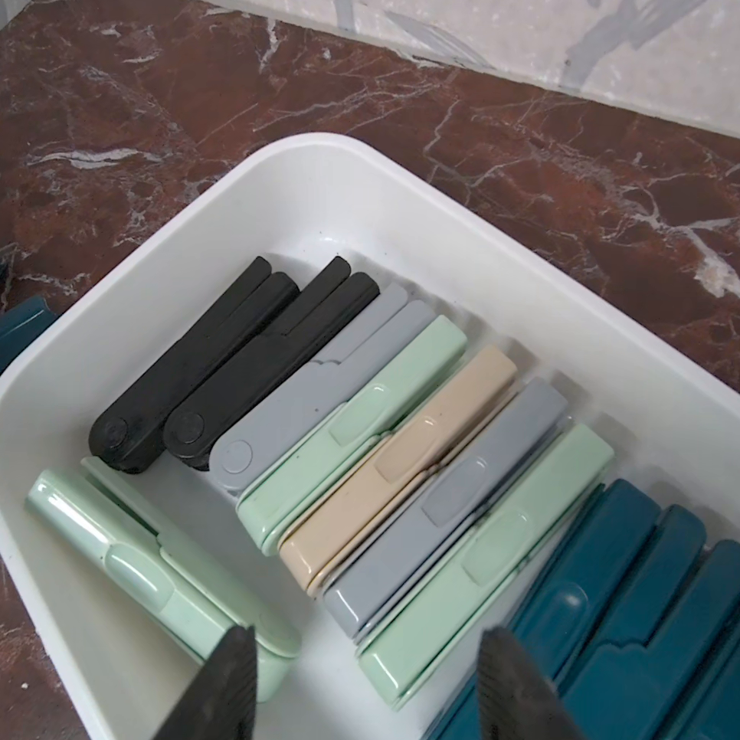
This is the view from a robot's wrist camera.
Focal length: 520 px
### As viewed from the wrist camera, by how much is the white plastic storage box seen at (x=335, y=163) above or below the gripper's line?
0.046 m up.

### how far till the fingertips are even with the white plastic storage box seen at (x=335, y=163)
0.252 m.

### In image terms, is the white plastic storage box seen at (x=335, y=163) left of the end effector?
Yes.

